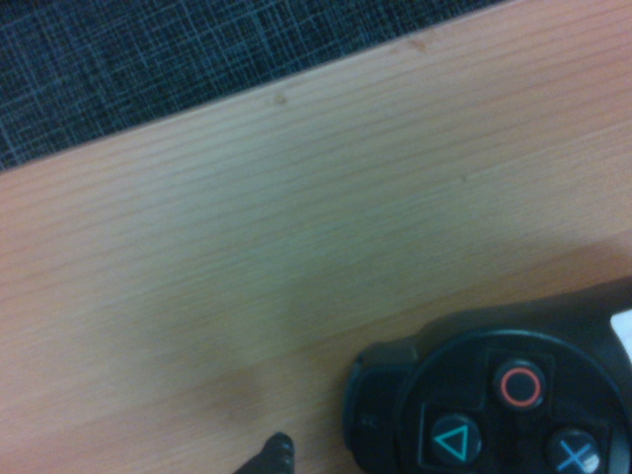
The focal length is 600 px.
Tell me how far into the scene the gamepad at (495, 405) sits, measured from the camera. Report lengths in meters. Maybe 0.114 m.
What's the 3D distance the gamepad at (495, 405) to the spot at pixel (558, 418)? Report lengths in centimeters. Close to 1.1 cm.
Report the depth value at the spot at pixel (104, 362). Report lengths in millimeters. Depth: 146 mm.
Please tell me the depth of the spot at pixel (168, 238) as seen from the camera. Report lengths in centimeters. 14.6 cm, roughly.
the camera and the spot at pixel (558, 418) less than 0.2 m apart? yes
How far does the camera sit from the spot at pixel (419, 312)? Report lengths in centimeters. I'd estimate 15.0 cm.
